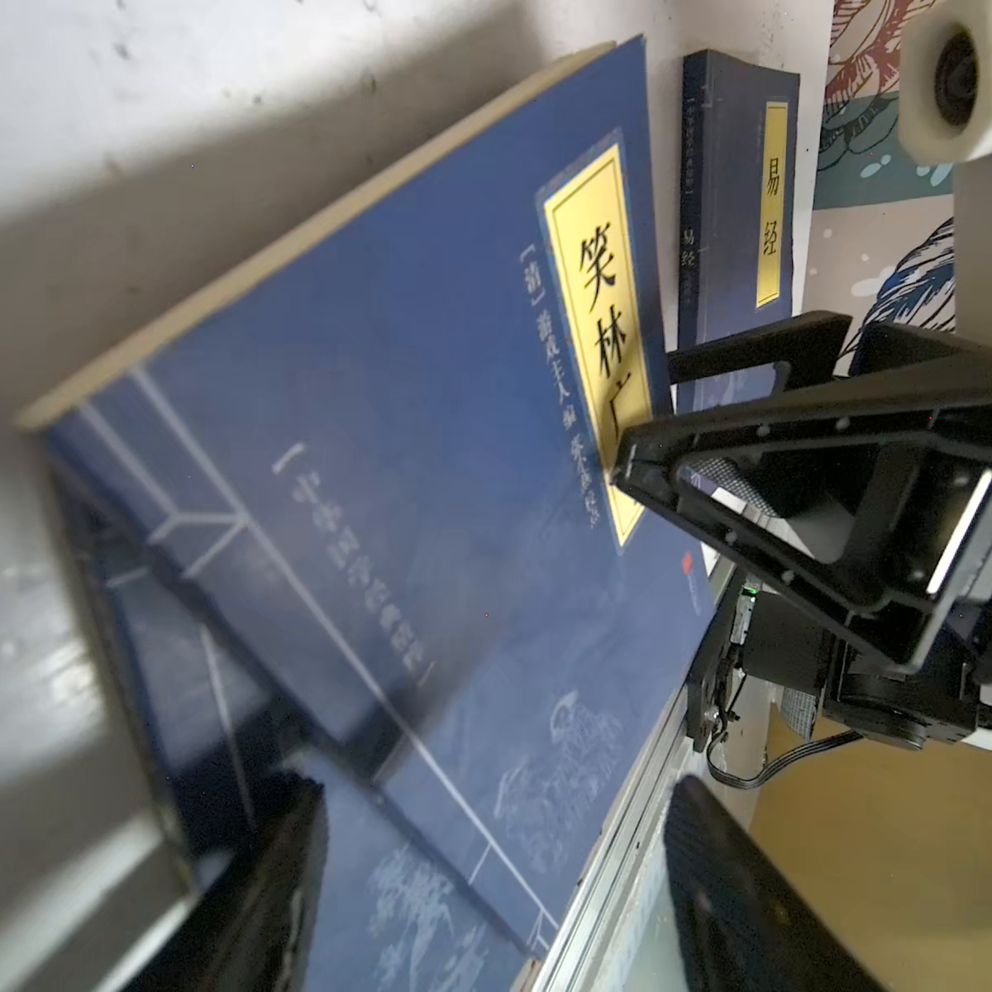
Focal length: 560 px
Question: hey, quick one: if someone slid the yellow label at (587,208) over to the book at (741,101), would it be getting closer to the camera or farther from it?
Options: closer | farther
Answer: farther

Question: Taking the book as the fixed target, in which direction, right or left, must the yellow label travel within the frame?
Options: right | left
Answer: right

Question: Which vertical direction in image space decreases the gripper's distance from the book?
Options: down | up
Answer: up

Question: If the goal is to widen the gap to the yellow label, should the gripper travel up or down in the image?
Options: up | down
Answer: down

